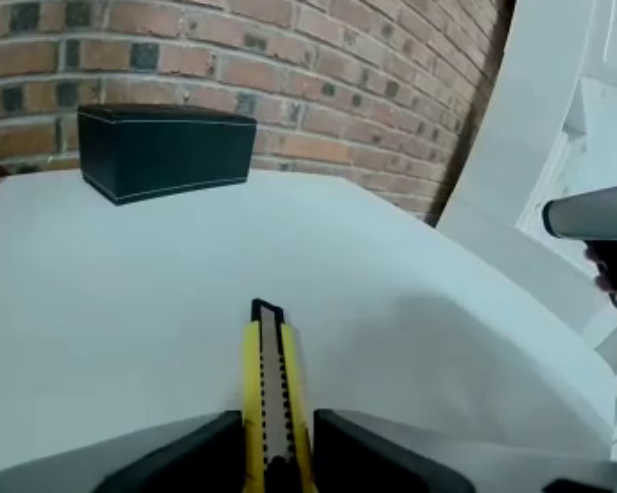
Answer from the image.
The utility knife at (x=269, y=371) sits 0.110m from the camera.
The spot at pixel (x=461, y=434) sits 0.134m from the camera.
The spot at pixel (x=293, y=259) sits 0.241m from the camera.
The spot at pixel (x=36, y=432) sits 0.062m from the camera.
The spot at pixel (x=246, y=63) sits 0.409m from the camera.
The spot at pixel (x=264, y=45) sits 0.409m from the camera.
